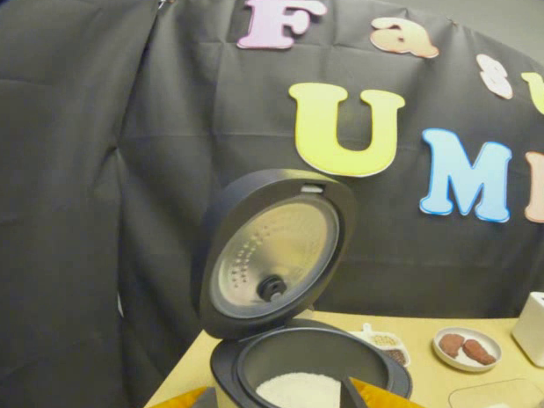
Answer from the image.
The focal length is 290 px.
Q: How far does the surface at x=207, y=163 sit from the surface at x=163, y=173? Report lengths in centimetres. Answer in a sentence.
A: The real-world distance between the surface at x=163, y=173 and the surface at x=207, y=163 is approximately 15.4 cm.
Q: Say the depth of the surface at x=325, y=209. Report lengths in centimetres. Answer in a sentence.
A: The estimated depth of the surface at x=325, y=209 from the camera is 37.7 cm.
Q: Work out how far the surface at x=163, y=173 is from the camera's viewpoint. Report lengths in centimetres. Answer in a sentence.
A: Relative to the camera, the surface at x=163, y=173 sits at a depth of 86.7 cm.
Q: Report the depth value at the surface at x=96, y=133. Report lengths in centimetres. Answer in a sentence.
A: The surface at x=96, y=133 is at a depth of 72.8 cm.
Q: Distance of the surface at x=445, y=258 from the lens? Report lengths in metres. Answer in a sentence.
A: The estimated depth of the surface at x=445, y=258 from the camera is 0.800 m.
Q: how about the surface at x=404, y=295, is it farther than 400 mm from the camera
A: yes
